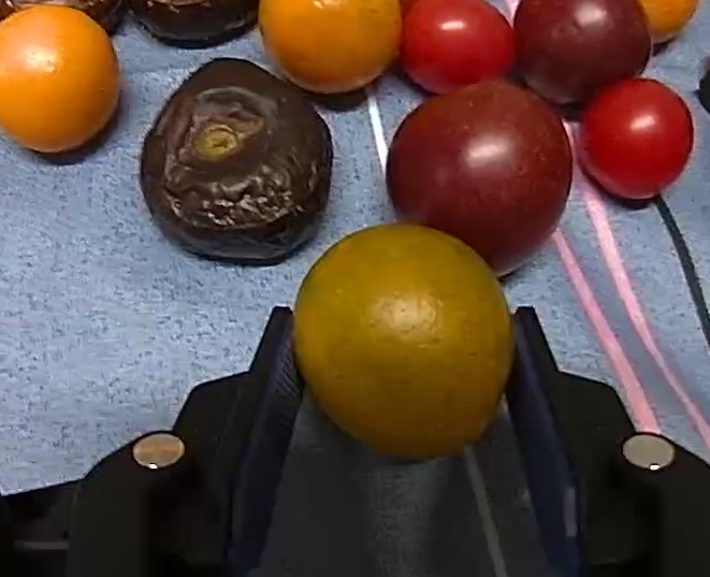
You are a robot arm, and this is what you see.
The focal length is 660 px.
Need the closer of the spot at column 650, row 479 and the spot at column 376, row 143 to the camera.
(A) the spot at column 650, row 479
(B) the spot at column 376, row 143
A
How far do you reckon the spot at column 650, row 479 is from the spot at column 576, row 453?
1.1 cm
Nearer to camera: the spot at column 473, row 11, or the spot at column 600, row 390?
(A) the spot at column 600, row 390
(B) the spot at column 473, row 11
A
Which lies at the greater depth: the spot at column 117, row 476 or the spot at column 466, row 417?
(A) the spot at column 117, row 476
(B) the spot at column 466, row 417
B
Estimate the true distance between the spot at column 473, row 11 and the spot at column 600, row 390.
(A) 50.9 cm
(B) 111.3 cm
(C) 23.3 cm
(D) 10.6 cm
D
